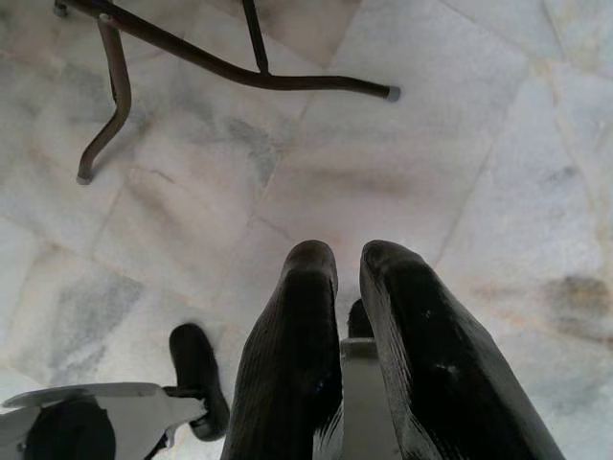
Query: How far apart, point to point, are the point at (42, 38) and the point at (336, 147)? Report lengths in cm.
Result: 76.7 cm.
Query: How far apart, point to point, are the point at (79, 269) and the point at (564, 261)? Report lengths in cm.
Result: 86.6 cm.
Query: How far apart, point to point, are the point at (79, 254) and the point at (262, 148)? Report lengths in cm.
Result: 41.9 cm.
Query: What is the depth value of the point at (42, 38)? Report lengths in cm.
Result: 90.4 cm.
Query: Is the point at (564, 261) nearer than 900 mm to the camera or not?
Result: Yes.
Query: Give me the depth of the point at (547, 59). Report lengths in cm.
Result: 66.7 cm.
